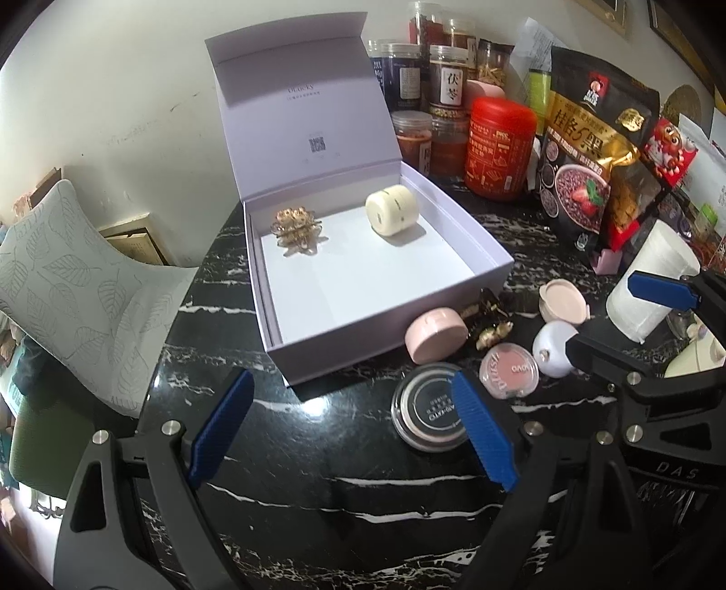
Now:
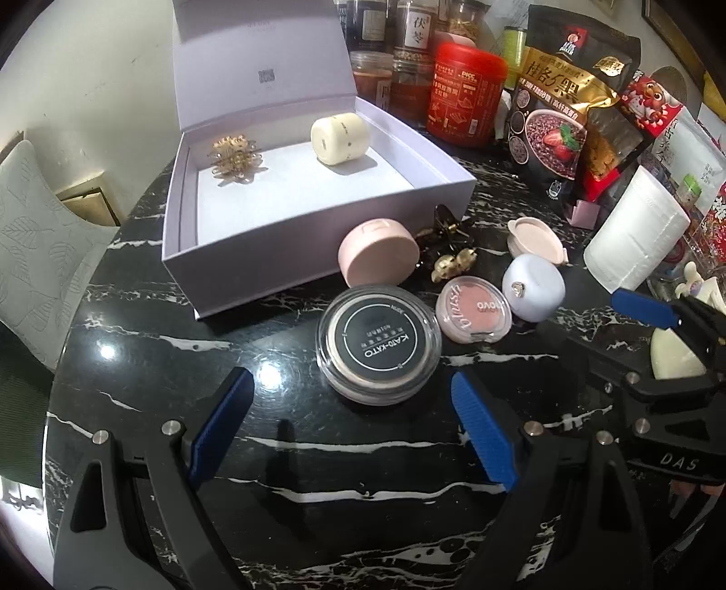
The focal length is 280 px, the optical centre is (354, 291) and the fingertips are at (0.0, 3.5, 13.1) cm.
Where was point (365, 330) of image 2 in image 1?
[429, 399]
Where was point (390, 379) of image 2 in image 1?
[447, 434]
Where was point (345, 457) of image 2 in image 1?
[411, 488]
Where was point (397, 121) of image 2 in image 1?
[442, 192]
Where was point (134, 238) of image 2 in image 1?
[208, 303]
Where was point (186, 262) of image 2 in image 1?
[285, 351]
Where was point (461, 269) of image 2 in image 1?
[500, 338]
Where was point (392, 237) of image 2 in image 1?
[449, 327]
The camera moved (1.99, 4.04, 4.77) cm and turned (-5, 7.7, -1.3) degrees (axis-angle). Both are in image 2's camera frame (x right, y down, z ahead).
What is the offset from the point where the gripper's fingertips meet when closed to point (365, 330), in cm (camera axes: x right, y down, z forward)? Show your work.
Same point in image 1: (429, 399)
Lens distortion: too large to triangulate
Depth by eye ≈ 14.2 cm
Right of the camera = (x - centre x) × depth / focal length = (365 - 354) × 14.2 / 280 = 0.6 cm
Down from the camera = (y - centre y) × depth / focal length = (330 - 291) × 14.2 / 280 = 2.0 cm
Offset = (right, down, depth) - fingertips = (0.6, 2.0, 14.2) - (0.0, 3.5, 13.1) = (0.6, -1.5, 1.1) cm
Is that point where the fingertips would close? maybe
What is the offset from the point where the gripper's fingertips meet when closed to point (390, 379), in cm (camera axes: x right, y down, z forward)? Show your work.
Same point in image 1: (447, 434)
Lens distortion: too large to triangulate
Depth by eye ≈ 12.9 cm
Right of the camera ≈ 1.8 cm
Down from the camera ≈ 4.2 cm
Offset = (right, down, depth) - fingertips = (1.8, 4.2, 12.9) - (0.0, 3.5, 13.1) = (1.8, 0.7, -0.2) cm
Is that point where the fingertips would close? yes
